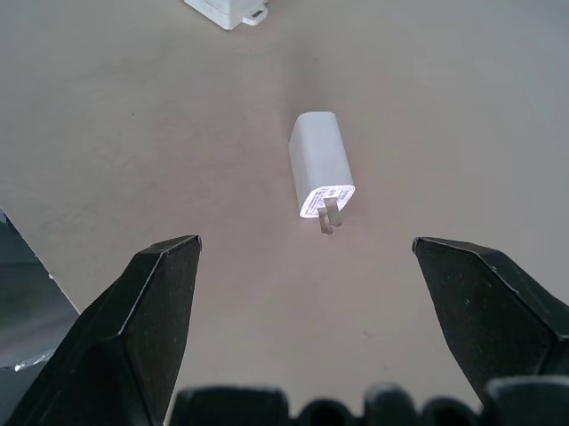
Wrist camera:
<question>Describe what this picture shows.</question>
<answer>A white plug-in power adapter with two metal prongs lies on a pale surface between the black jaws of a gripper, with part of another white object at the top edge.</answer>
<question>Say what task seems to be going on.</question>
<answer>Reaching to grasp a power adapter</answer>
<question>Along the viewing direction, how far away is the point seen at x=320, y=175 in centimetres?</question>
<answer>~18.3 cm.</answer>
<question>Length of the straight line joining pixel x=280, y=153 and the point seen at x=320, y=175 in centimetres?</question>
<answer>~5.0 cm.</answer>
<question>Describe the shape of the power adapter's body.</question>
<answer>A rectangular block with rounded edges</answer>
